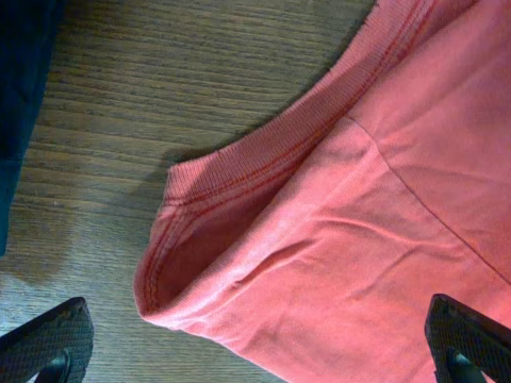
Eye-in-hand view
To line up with the gripper, the dark garment at (6, 28) should be shifted sideways, as seen in the image, to the right.
The vertical direction in the picture that takes the red fabric at (411, 190) to the dark garment at (6, 28) is up.
Left/right direction to push the red fabric at (411, 190) to the dark garment at (6, 28): left.
